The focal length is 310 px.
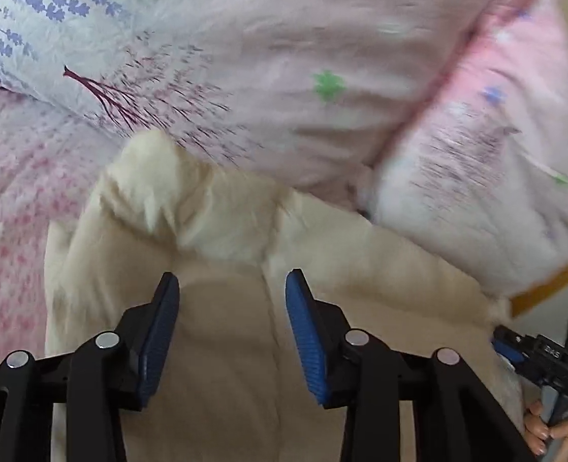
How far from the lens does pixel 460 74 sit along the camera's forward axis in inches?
9.32

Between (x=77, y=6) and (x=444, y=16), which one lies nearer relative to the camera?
(x=77, y=6)

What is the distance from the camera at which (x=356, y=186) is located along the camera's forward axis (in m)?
0.285

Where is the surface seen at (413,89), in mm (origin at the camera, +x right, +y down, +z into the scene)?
(111, -111, 224)

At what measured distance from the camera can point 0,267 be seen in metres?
0.109

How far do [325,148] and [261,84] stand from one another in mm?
68

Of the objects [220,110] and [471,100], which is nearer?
[220,110]

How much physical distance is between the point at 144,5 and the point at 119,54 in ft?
0.104

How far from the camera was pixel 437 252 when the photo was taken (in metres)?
0.330

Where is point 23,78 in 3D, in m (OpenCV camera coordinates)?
(-0.166, -0.097, 0.133)

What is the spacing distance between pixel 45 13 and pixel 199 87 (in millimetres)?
111

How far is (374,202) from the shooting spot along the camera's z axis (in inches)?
12.26

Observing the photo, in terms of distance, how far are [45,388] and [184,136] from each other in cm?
15.9

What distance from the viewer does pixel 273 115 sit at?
185 mm

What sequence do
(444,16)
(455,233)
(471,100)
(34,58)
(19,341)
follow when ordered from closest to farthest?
(19,341) < (34,58) < (444,16) < (471,100) < (455,233)

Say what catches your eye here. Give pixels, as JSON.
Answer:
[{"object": "cream padded coat", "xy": [215, 328]}]

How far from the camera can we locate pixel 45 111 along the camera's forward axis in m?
0.164

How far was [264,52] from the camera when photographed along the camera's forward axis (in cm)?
16.1
